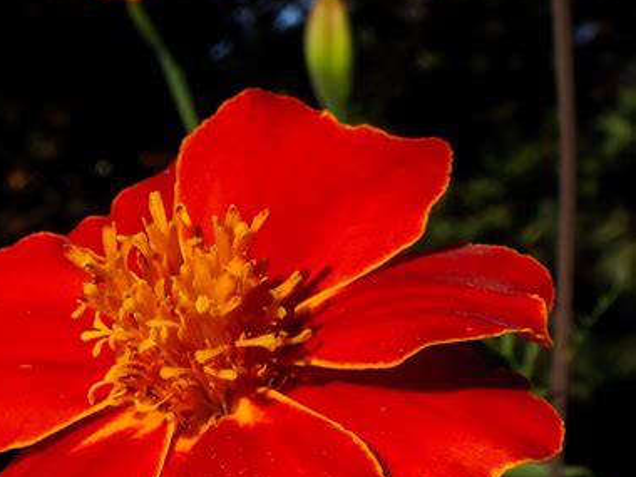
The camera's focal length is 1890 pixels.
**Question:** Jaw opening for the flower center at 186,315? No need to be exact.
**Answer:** Roughly 18 mm.

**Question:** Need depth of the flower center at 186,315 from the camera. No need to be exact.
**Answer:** Roughly 150 mm.

